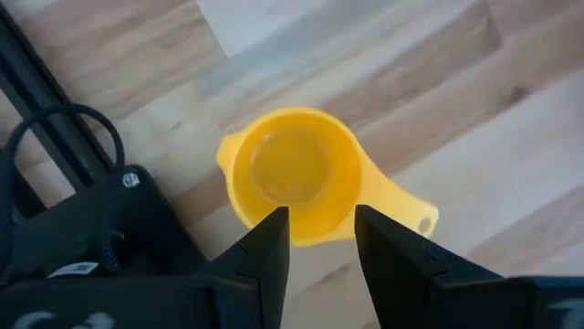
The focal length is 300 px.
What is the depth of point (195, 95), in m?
0.20
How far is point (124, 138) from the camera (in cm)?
20.1
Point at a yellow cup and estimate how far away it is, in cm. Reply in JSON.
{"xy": [297, 174], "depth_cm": 21.3}
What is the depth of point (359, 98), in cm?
21.3
